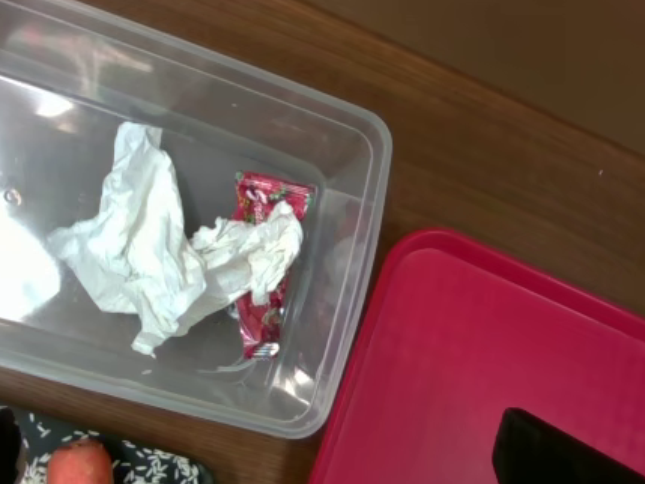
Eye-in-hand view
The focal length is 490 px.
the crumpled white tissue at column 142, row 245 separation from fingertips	23.7 centimeters.
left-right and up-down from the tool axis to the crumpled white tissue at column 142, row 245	Left: 7.7 centimeters and down: 5.7 centimeters.
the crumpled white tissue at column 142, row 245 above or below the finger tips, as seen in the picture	Above.
